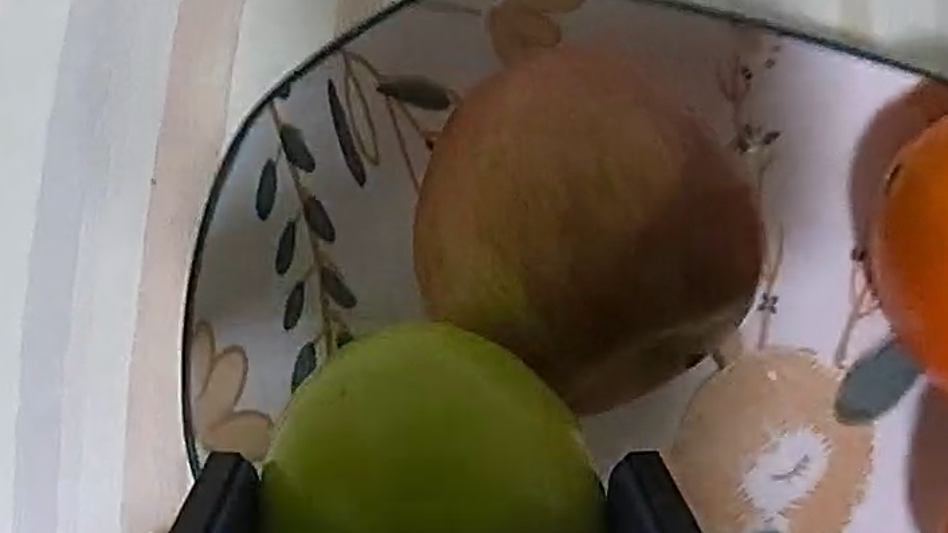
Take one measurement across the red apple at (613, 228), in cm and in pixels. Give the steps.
Real span ≈ 6.2 cm
Endpoints: (449, 118), (745, 316)
Span in pixels = √((745 − 449)² + (316 − 118)²) = 356 px
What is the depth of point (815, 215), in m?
0.191
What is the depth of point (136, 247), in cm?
17.8
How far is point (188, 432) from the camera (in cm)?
14.9
